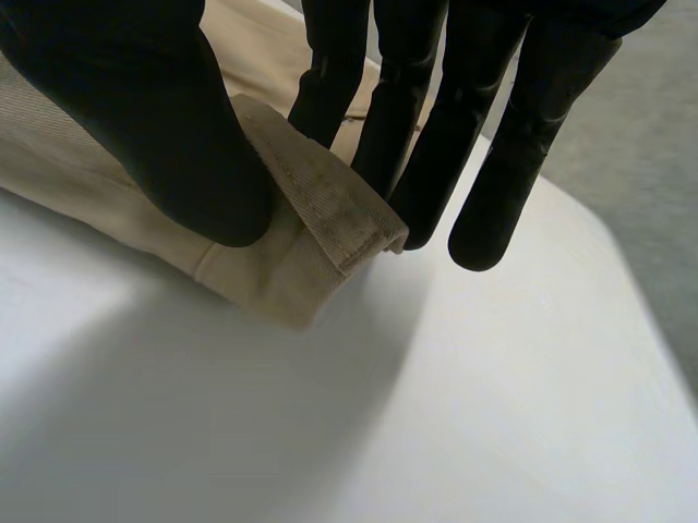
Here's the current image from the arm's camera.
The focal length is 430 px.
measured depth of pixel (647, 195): 0.603 meters
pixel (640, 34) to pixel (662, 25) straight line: 0.022 meters
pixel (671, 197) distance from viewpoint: 0.594 meters
